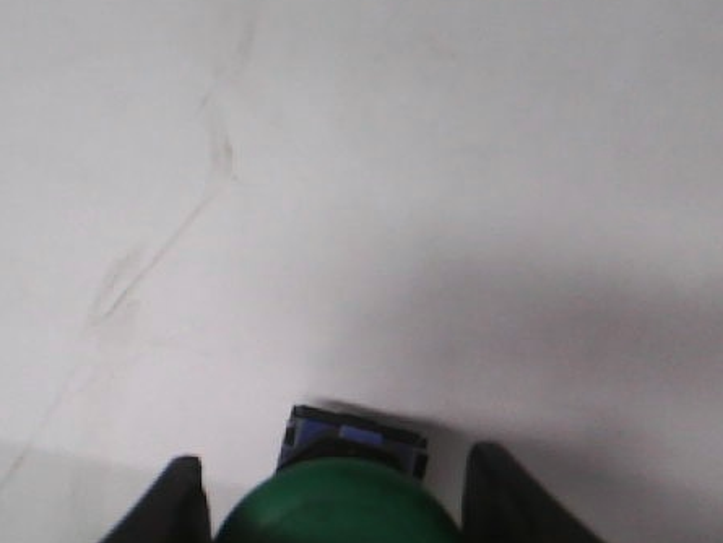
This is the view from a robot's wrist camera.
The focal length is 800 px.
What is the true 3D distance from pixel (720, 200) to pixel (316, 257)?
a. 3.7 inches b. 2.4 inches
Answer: a
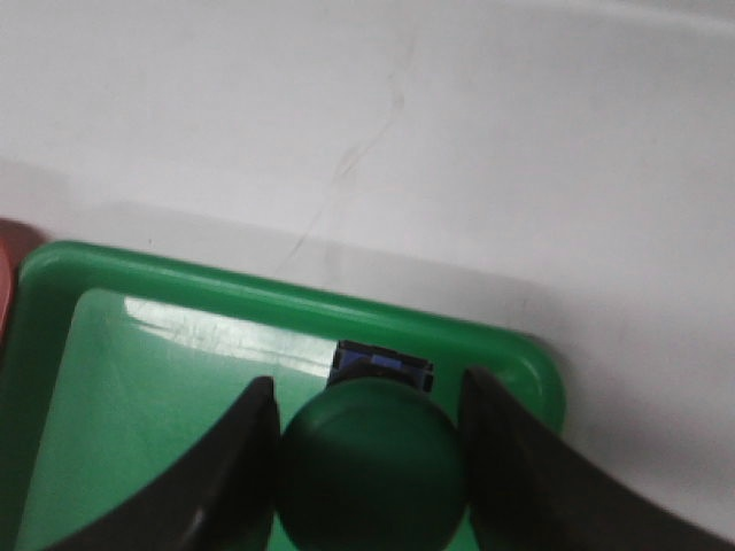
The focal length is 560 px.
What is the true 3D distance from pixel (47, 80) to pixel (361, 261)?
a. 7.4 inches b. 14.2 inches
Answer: a
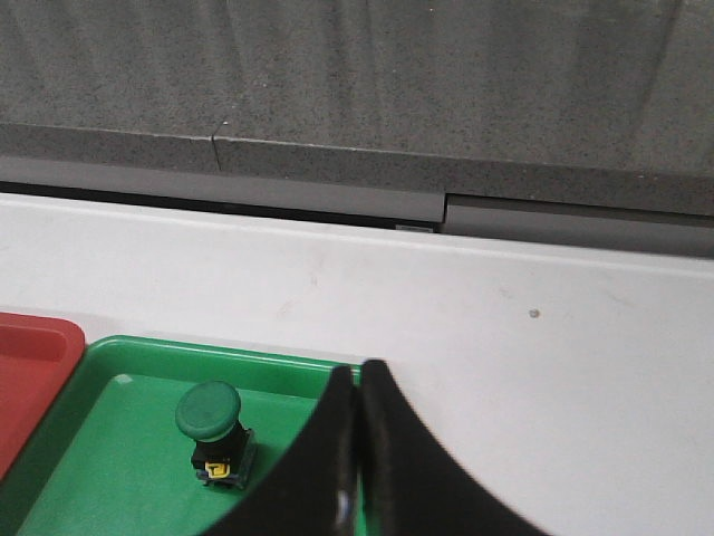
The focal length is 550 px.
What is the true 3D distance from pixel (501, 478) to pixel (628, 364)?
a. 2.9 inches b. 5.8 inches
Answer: b
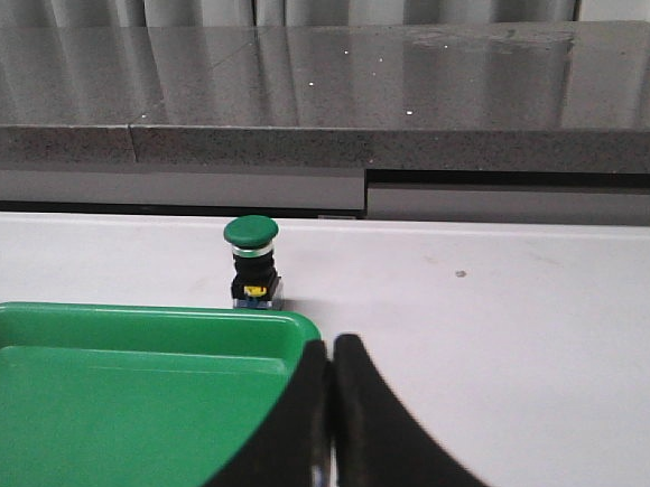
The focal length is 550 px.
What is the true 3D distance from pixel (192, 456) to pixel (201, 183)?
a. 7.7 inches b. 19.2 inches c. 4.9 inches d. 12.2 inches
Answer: d
